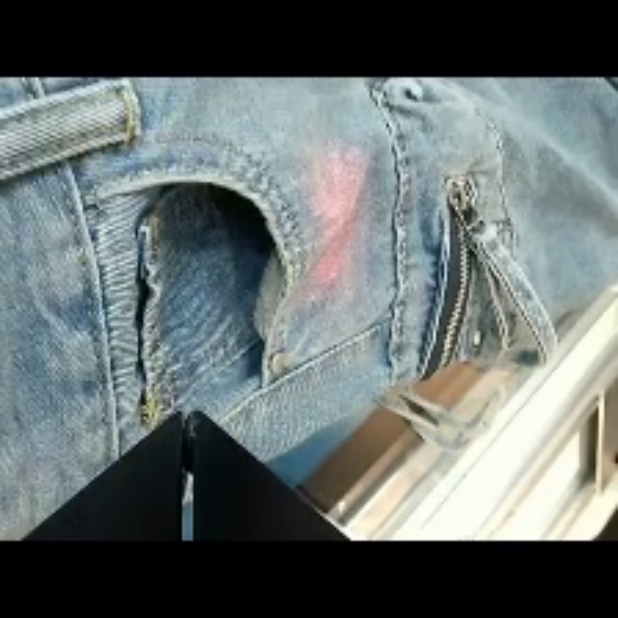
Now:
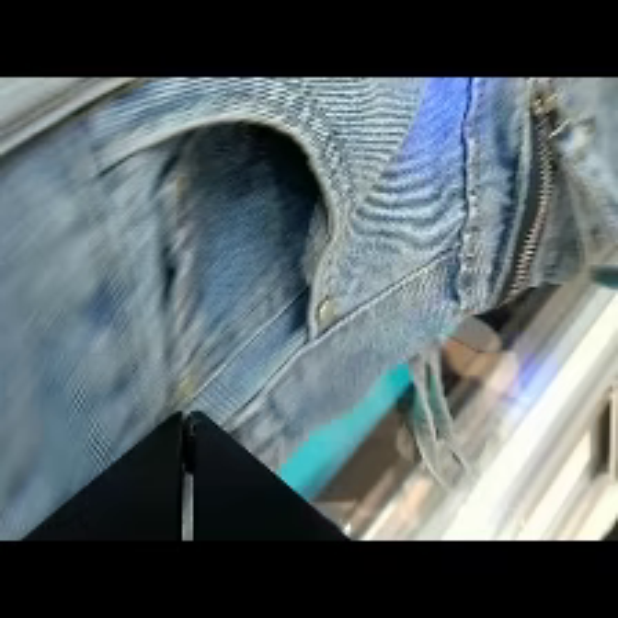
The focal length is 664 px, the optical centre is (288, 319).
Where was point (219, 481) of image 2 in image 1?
on the gripper
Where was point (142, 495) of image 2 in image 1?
on the gripper
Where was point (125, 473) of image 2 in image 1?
on the gripper
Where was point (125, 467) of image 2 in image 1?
on the gripper
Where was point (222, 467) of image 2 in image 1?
on the gripper
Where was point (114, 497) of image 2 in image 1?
on the gripper
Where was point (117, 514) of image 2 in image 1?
on the gripper
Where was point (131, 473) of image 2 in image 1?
on the gripper
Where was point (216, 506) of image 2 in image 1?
on the gripper
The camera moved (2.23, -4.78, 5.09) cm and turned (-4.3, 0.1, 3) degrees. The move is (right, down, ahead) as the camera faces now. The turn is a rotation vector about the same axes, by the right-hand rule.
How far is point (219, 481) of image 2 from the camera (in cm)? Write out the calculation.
In image 1: it moves with the camera, so can't triangulate
Depth by eye ≈ 12.1 cm
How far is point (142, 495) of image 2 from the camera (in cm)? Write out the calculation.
In image 1: it moves with the camera, so can't triangulate
Depth by eye ≈ 11.4 cm
